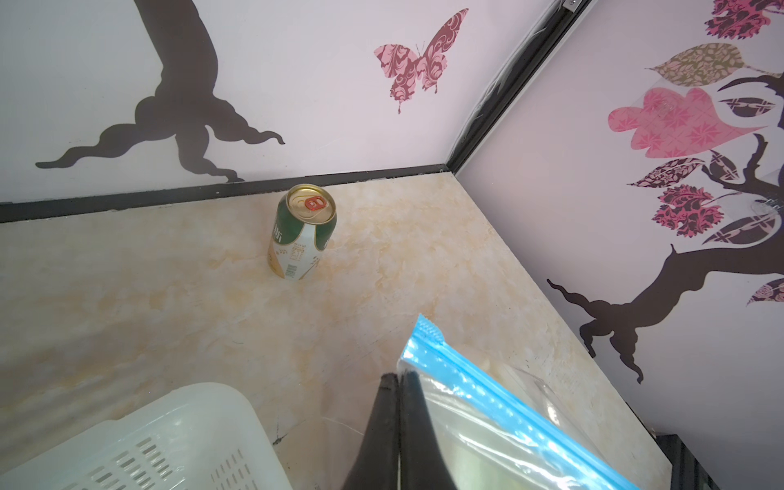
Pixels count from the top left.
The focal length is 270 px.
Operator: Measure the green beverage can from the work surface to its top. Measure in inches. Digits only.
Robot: 4.5
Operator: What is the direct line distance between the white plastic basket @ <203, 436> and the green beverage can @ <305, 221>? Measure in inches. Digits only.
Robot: 7.0
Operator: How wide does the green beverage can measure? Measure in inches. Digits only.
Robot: 2.4
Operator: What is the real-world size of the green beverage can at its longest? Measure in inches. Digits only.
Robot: 4.5
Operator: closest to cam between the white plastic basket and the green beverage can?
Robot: white plastic basket
